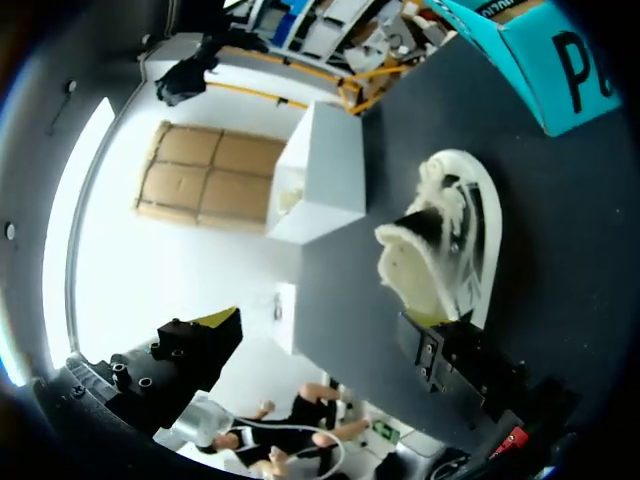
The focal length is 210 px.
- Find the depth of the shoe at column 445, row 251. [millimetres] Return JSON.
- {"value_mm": 157}
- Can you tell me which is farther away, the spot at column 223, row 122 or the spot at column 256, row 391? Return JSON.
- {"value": "spot at column 223, row 122"}
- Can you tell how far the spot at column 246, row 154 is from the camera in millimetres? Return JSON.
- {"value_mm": 1461}
